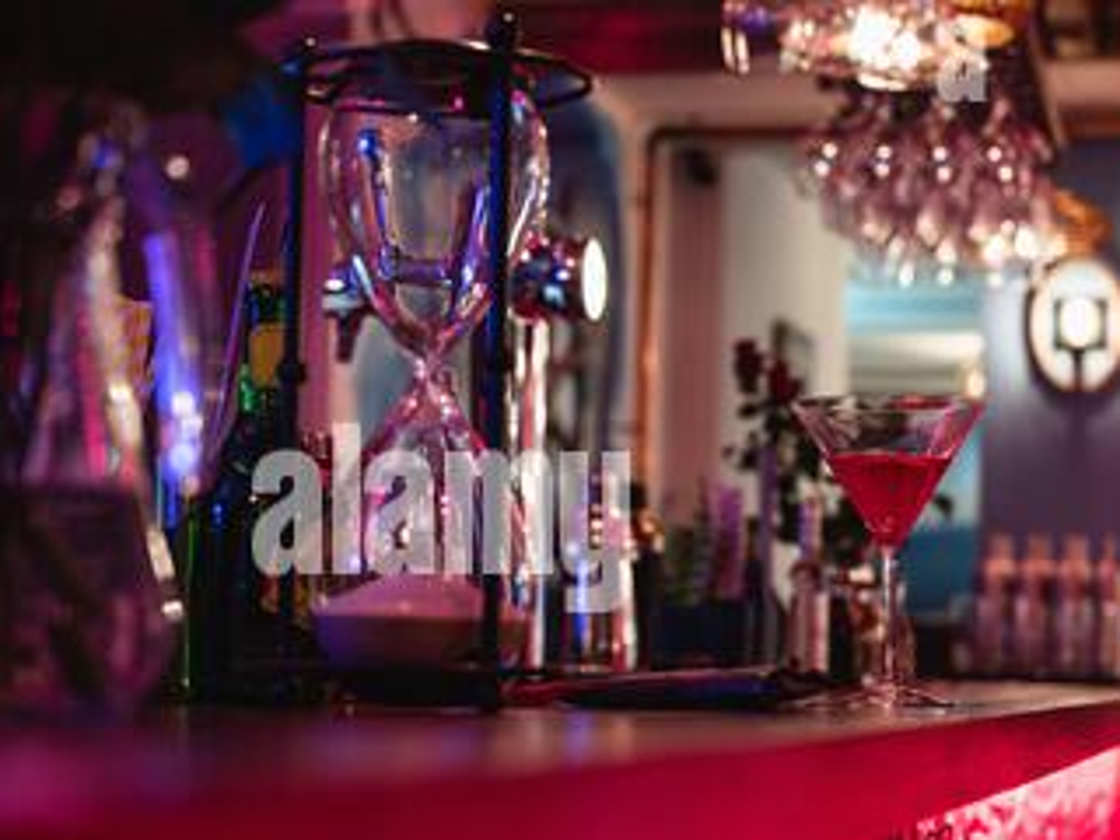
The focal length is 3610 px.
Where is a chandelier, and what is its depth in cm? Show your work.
Pixel: (936, 183)
Endpoints: (803, 152), (1062, 218)
Span in pixels = √((1062 - 803)² + (218 - 152)²) = 267 px
Actual span ≈ 36.9 cm
Distance from the camera = focal length · actual span / span in pixels = 3610 · 36.9 / 267 = 498.9 cm
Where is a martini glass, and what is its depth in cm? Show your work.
Pixel: (890, 491)
Endpoints: (887, 397), (894, 705)
Span in pixels = √((894 - 887)² + (705 - 397)²) = 308 px
Actual span ≈ 20.5 cm
Distance from the camera = focal length · actual span / span in pixels = 3610 · 20.5 / 308 = 240.3 cm
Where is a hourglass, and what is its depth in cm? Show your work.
Pixel: (432, 292)
Endpoints: (425, 40), (481, 663)
Span in pixels = √((481 - 425)² + (663 - 40)²) = 626 px
Actual span ≈ 33.1 cm
Distance from the camera = focal length · actual span / span in pixels = 3610 · 33.1 / 626 = 190.9 cm
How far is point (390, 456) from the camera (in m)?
1.83
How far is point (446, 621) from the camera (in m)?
1.74
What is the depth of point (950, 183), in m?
4.93
